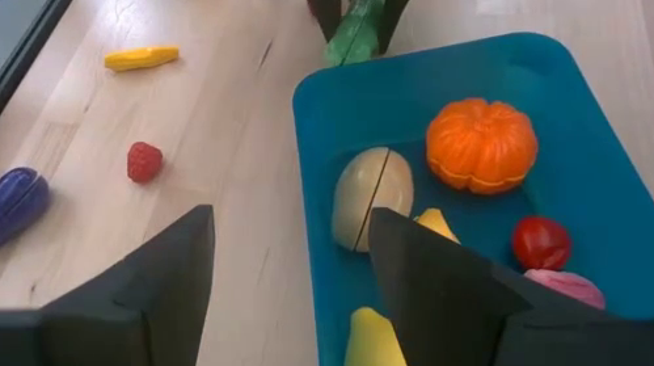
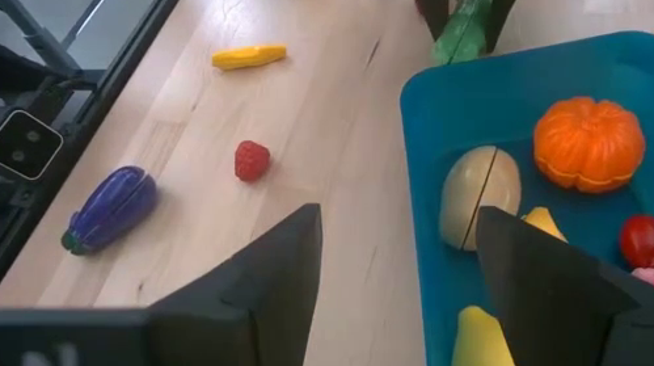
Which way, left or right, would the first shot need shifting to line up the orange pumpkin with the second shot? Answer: right
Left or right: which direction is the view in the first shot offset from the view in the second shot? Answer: right
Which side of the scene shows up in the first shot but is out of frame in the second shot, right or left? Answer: right
